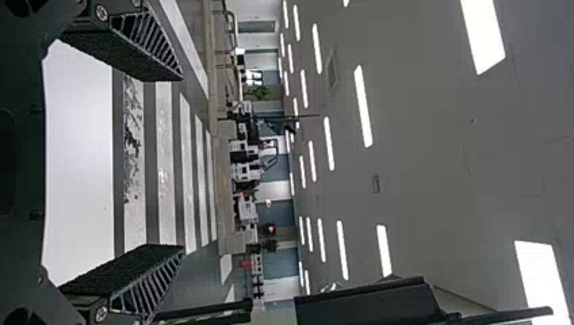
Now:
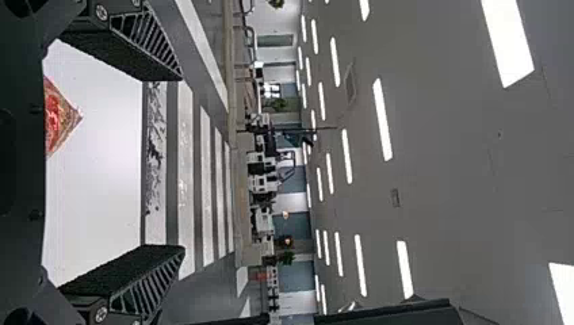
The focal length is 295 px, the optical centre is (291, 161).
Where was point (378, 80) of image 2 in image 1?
[359, 68]
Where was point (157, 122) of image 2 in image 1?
[134, 109]
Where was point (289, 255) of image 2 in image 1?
[272, 242]
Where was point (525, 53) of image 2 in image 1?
[498, 40]
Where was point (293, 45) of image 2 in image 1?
[275, 31]
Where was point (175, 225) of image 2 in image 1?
[155, 214]
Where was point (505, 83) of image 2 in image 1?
[479, 70]
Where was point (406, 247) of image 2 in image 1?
[386, 231]
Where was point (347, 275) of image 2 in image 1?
[329, 260]
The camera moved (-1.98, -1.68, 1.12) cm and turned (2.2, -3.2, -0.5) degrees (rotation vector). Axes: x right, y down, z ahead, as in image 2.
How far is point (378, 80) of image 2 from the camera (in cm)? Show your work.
Match in image 1: (359, 68)
Lens distortion: small
With the camera's turn undone = (359, 68) rotated by (-2.2, 3.2, 0.5) degrees = (376, 80)
Parallax in x = 376 - 378 = -2 px, too small to triangulate
Estimated depth ≈ 450.6 cm
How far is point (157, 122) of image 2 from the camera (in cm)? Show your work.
Match in image 1: (134, 109)
Lens distortion: small
With the camera's turn undone = (134, 109) rotated by (-2.2, 3.2, 0.5) degrees = (156, 121)
Parallax in x = 156 - 157 = -1 px, too small to triangulate
Estimated depth ≈ 262.6 cm
